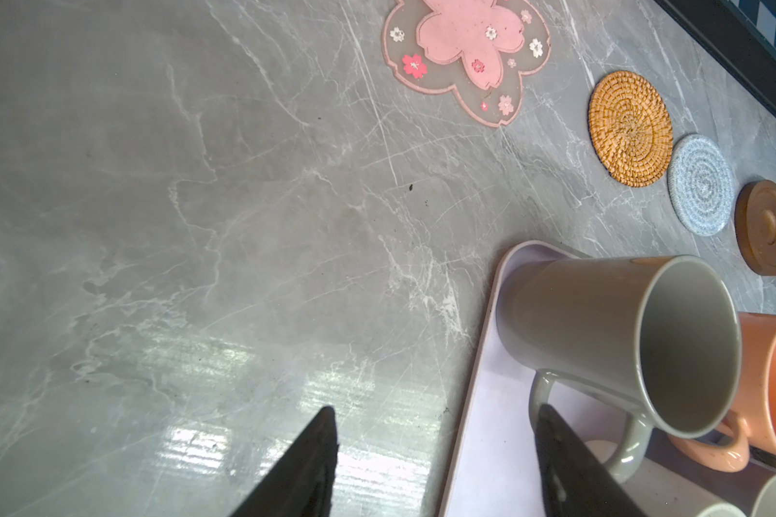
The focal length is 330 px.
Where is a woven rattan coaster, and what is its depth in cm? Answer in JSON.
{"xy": [628, 114], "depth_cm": 31.9}
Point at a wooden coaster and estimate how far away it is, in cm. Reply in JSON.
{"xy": [764, 219], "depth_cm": 39.6}
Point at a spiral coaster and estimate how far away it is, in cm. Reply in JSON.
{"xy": [699, 170], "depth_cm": 35.5}
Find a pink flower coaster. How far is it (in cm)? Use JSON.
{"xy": [466, 35], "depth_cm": 25.8}
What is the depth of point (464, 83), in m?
0.25
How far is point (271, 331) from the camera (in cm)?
19.3
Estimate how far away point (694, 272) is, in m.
0.17
